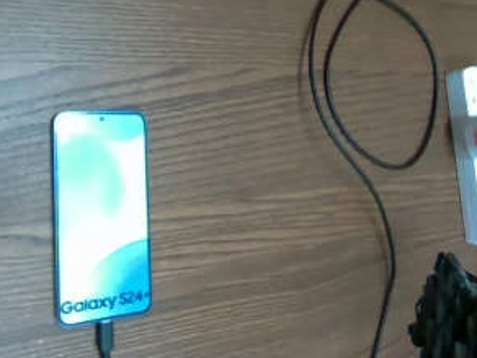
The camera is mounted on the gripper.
In real life, the phone at column 103, row 265 is about 15.9 cm long.
In this image, the depth of the phone at column 103, row 265 is roughly 40.4 cm.
A gripper closing on the phone at column 103, row 265 needs an opening of about 7.3 cm.
